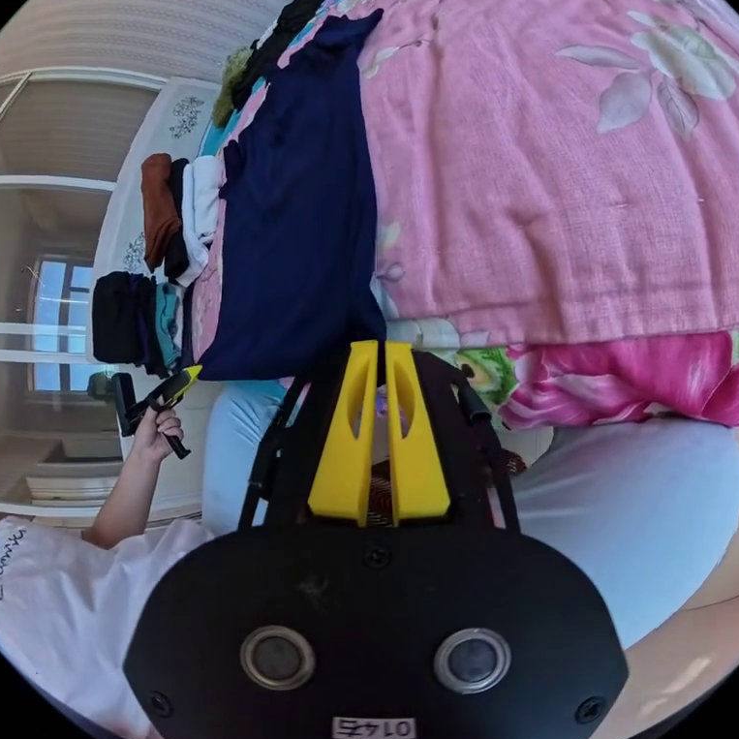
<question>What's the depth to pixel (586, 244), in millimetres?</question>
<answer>89</answer>
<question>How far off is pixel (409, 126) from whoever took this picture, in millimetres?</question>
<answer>152</answer>
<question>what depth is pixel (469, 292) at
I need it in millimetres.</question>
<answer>142</answer>
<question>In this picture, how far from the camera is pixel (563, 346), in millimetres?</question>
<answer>116</answer>
